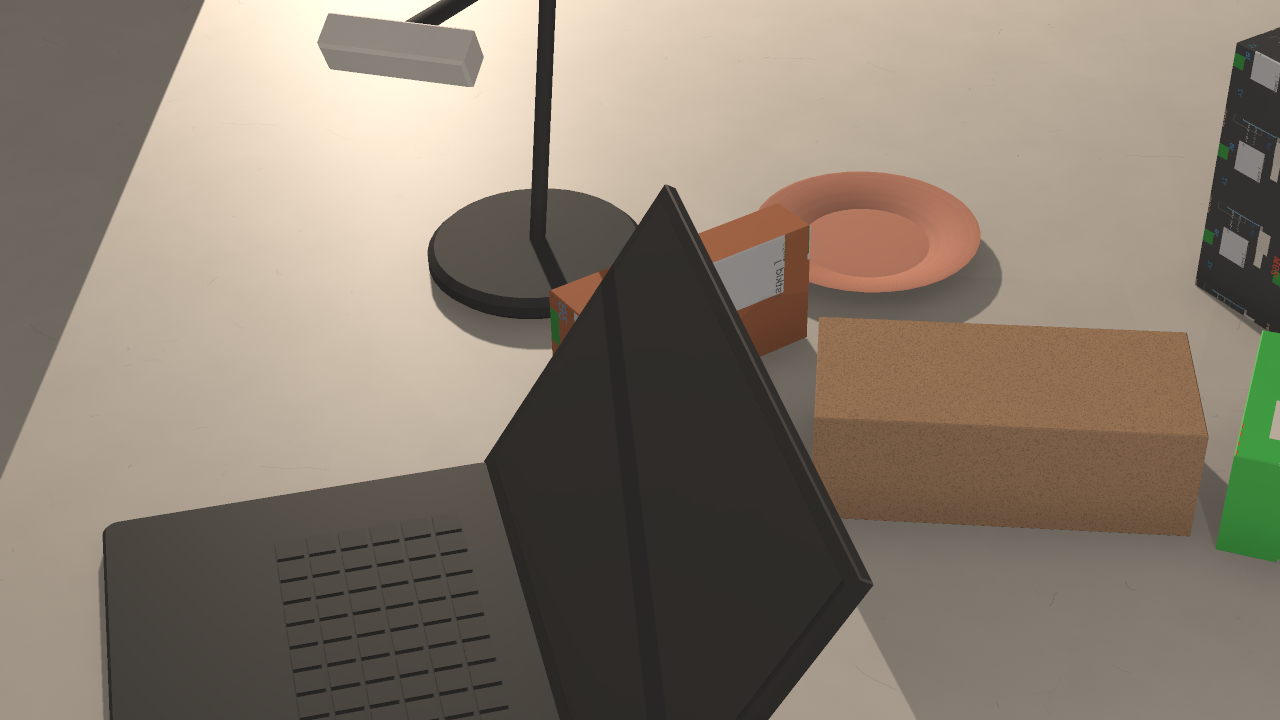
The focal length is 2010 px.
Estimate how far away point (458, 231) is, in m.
1.477
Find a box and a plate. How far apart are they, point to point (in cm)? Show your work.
Box: pixel (1009, 425), depth ≈ 118.2 cm
Plate: pixel (880, 230), depth ≈ 149.4 cm
Offset across the image ≈ 14.0 cm
Depth offset = 149.4 - 118.2 = 31.2 cm
Distance = sqrt(offset across the image^2 + depth offset^2) = sqrt(14.0^2 + 31.2^2) = 34.2 cm
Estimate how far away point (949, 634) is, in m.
1.151
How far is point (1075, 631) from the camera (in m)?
1.151
